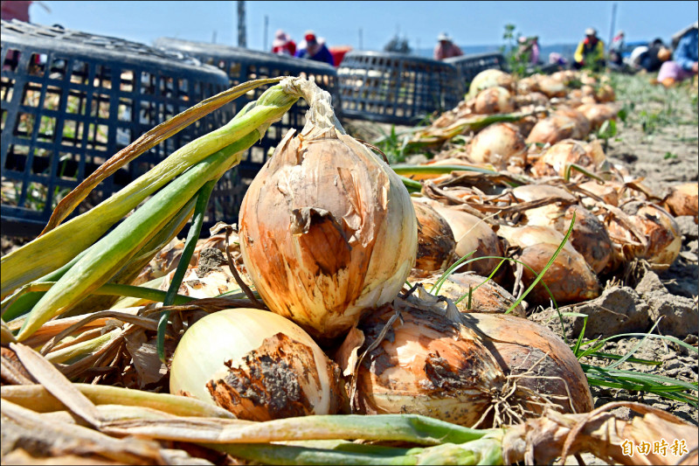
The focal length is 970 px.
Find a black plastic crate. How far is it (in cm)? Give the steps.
Position in the image: (396, 86)
Edges: (340, 84), (462, 90)
Size in pixels = √((462 − 340)² + (90 − 84)²) = 122 px
True size ≈ 50.0 cm
Depth = focal length × true size ÷ size in pixels = 970 × 50.0 ÷ 122 = 397.5 cm
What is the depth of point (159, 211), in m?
1.56
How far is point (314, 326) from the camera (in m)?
1.54
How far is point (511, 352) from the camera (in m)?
1.54
